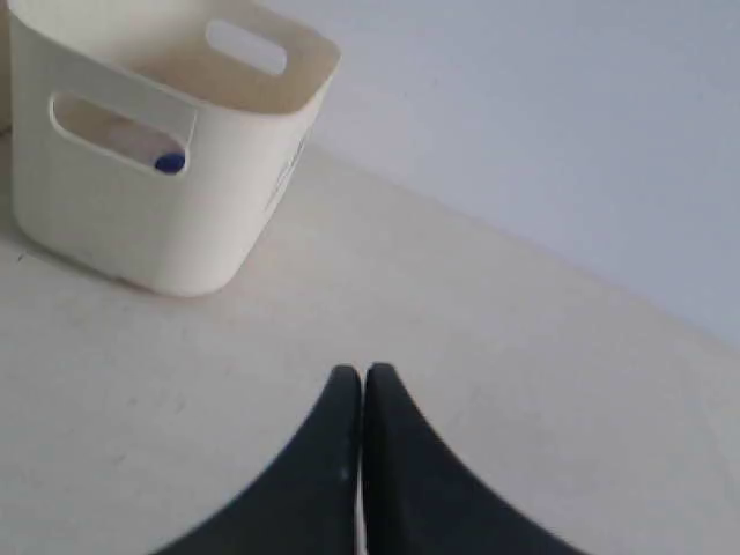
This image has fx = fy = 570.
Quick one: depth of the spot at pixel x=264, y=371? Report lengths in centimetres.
36.1 cm

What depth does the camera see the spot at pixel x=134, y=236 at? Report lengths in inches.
14.0 in

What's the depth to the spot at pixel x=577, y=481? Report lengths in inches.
15.6 in

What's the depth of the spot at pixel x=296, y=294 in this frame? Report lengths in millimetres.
434 mm

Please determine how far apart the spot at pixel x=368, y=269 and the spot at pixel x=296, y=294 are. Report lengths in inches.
3.4 in

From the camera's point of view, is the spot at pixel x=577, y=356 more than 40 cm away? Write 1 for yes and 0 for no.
1

